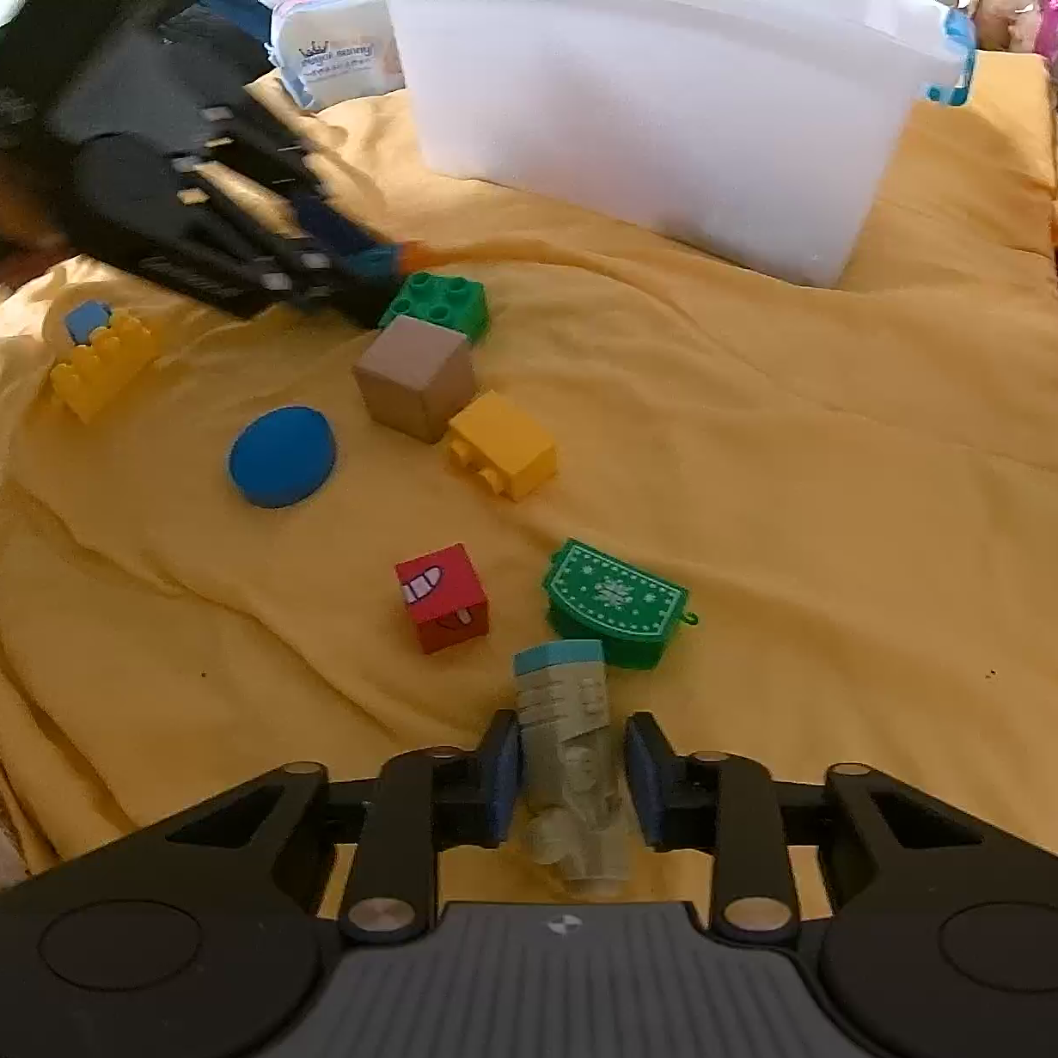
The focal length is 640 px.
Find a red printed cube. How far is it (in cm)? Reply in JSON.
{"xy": [445, 599], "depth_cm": 16.7}
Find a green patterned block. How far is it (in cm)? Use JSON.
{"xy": [603, 599], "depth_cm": 16.7}
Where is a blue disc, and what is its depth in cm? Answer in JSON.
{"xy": [283, 455], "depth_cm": 20.2}
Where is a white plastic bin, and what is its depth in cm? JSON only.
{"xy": [742, 130], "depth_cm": 20.4}
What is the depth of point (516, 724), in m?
0.134
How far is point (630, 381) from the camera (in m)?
0.224
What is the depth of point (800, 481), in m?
0.207
